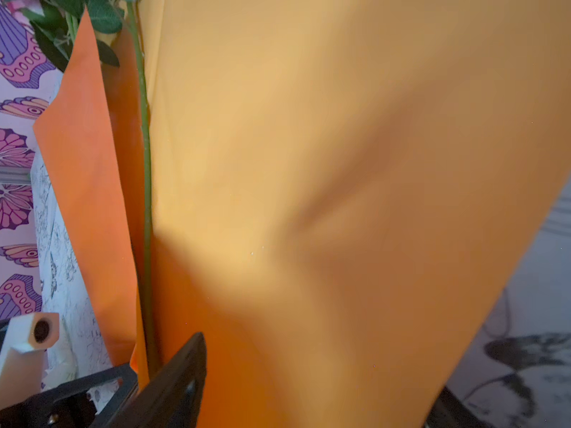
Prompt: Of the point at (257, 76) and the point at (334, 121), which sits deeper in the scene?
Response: The point at (257, 76)

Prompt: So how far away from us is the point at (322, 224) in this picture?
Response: 4.5 inches

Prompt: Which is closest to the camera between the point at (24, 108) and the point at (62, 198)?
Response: The point at (62, 198)

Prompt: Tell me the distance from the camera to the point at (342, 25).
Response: 4.1 inches

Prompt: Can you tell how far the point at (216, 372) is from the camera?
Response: 6.6 inches

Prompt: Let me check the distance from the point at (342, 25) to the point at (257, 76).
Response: 2.0 inches

